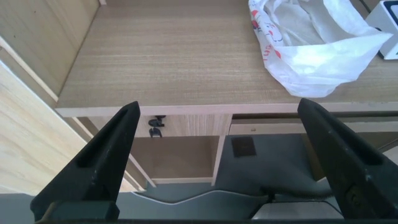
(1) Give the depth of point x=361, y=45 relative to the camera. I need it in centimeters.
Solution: ~32.7 centimeters
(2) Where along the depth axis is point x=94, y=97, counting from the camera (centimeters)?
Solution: ~36.5 centimeters
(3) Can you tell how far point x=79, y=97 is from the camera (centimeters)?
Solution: ~36.5 centimeters
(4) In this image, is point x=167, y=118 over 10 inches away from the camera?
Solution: Yes
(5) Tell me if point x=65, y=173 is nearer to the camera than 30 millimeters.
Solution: No
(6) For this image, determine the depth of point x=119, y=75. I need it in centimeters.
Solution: ~39.2 centimeters
